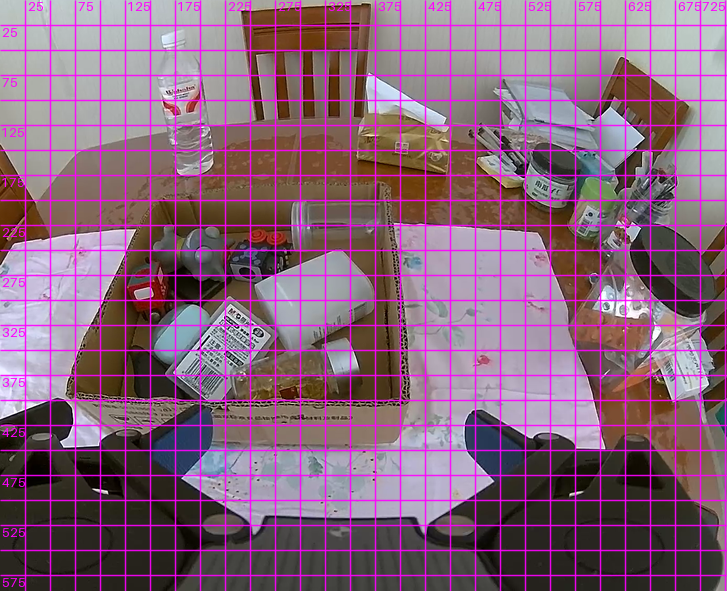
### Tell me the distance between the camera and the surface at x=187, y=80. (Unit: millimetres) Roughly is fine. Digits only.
422

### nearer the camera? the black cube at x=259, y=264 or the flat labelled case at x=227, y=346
flat labelled case

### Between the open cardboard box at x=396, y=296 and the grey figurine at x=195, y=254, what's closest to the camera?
open cardboard box

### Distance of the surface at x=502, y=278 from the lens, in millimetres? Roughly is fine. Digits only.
413

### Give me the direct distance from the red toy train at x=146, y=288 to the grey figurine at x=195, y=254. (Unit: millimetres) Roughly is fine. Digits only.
57

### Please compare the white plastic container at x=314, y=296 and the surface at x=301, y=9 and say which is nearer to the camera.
white plastic container at x=314, y=296

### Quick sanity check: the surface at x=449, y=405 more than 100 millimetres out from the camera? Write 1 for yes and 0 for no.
1

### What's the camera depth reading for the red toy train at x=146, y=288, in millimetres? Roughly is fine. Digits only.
303

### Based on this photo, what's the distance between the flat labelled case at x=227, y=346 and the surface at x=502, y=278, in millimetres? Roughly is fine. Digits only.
292

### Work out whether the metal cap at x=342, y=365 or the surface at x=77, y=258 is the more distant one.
surface at x=77, y=258

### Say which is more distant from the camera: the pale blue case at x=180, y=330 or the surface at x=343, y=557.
pale blue case at x=180, y=330

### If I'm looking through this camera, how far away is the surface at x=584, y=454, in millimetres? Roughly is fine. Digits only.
81

